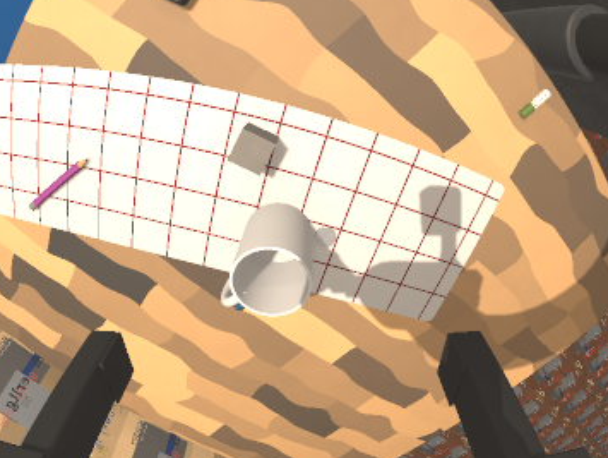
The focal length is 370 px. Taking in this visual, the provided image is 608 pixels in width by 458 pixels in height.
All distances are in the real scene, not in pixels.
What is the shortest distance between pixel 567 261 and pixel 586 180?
11.9 centimetres

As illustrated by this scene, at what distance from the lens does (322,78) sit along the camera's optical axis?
34.8cm

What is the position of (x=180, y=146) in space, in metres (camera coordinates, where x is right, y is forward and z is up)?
(-0.130, 0.379, 0.090)

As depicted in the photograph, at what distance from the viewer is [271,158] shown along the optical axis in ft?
1.262

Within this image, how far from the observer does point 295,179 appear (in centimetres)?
39.4

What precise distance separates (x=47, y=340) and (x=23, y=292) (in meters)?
0.101

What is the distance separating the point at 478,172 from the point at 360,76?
166mm

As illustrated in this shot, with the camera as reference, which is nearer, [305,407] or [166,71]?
[166,71]

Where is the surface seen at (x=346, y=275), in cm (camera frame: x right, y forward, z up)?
(5.2, 44.5, -5.5)

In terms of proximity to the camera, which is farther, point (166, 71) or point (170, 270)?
point (170, 270)

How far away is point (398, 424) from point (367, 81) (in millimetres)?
552

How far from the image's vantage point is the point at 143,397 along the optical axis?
1.849 ft

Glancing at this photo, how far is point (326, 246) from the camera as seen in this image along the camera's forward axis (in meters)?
0.426

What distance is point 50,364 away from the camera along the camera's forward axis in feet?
1.763

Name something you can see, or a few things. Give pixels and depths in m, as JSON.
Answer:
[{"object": "cube", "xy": [252, 148], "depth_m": 0.345}, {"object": "coin", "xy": [326, 237], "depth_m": 0.421}, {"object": "pencil", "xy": [57, 184], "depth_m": 0.383}, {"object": "battery", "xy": [535, 103], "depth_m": 0.334}, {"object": "mug", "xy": [273, 270], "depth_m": 0.418}]

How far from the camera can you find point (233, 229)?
0.421 metres

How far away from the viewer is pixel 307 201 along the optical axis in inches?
15.95

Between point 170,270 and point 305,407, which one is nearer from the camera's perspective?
point 170,270
